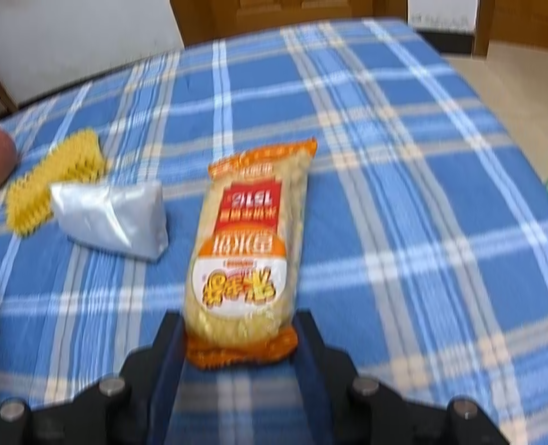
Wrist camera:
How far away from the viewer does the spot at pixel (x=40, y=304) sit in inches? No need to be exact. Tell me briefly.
Roughly 6 inches from the viewpoint.
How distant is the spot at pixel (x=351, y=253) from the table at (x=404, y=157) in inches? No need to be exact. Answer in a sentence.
It comes to 3 inches.
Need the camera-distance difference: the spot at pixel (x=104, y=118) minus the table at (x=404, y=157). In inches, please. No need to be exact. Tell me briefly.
Roughly 3 inches.
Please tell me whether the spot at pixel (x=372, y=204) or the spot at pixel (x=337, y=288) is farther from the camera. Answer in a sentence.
I think the spot at pixel (x=372, y=204).
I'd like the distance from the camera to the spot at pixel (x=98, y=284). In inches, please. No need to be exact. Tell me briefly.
About 6 inches from the camera.
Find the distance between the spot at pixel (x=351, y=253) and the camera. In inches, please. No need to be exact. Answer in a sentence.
It's 6 inches away.
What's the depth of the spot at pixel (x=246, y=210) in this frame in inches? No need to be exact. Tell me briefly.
About 5 inches.
